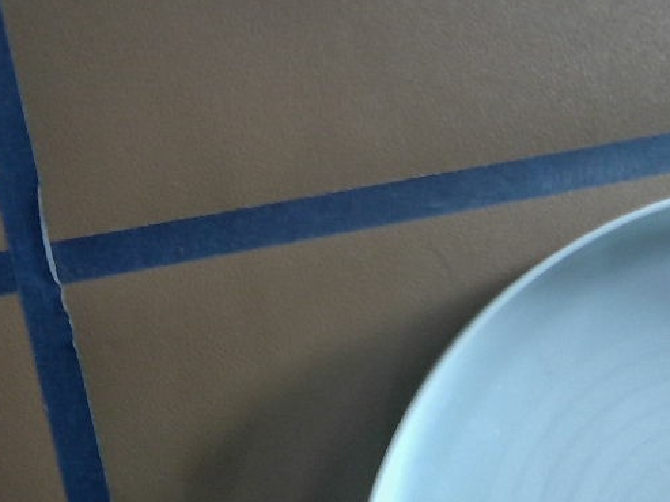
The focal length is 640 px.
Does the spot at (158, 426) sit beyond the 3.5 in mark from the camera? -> Yep
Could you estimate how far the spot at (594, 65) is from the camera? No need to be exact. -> Around 7 in
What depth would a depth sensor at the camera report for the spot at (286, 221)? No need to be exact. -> Around 6 in
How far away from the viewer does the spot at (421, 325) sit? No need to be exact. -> Around 7 in
